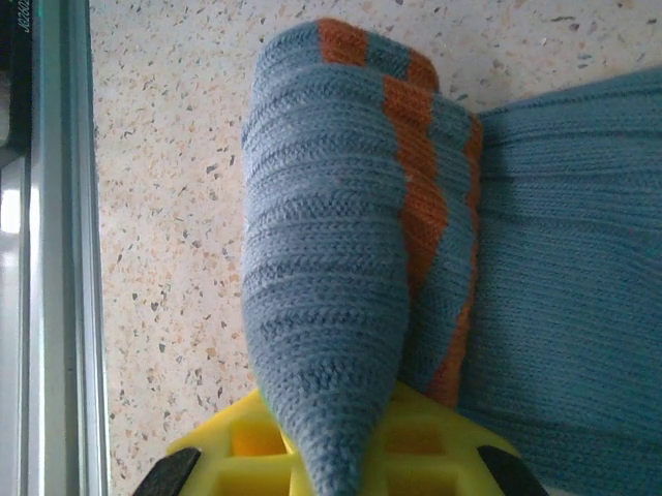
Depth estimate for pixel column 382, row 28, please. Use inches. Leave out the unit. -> 5
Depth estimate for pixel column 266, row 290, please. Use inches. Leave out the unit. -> 3
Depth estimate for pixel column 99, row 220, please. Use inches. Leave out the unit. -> 7
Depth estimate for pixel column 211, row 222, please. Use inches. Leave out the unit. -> 6
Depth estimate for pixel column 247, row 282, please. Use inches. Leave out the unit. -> 3
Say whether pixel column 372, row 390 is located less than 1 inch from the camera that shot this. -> Nope
